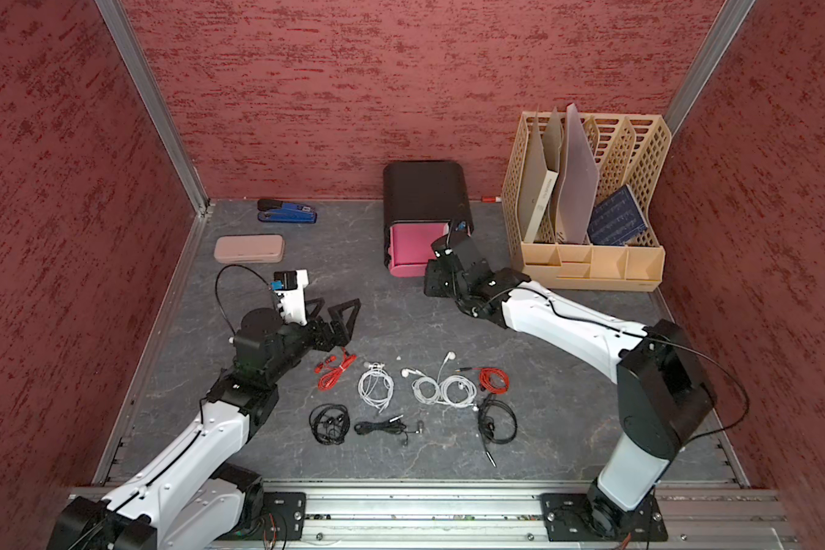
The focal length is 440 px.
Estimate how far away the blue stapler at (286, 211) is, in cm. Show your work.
Endpoints: (257, 211), (315, 211)
True span ≈ 15.6 cm
Apparent span = 315 - 257 = 58 px
Depth = focal length × true span / apparent span = 440 × 15.6 / 58 = 118.3 cm
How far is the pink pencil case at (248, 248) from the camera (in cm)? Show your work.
Endpoints: (213, 248), (284, 248)
True span ≈ 17.6 cm
Apparent span = 284 - 213 = 71 px
Depth = focal length × true span / apparent span = 440 × 17.6 / 71 = 109.1 cm
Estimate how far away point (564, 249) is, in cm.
102.8
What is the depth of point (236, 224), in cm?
118.7
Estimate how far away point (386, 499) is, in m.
0.79
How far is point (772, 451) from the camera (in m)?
0.79
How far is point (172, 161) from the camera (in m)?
1.12
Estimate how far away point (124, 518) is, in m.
0.43
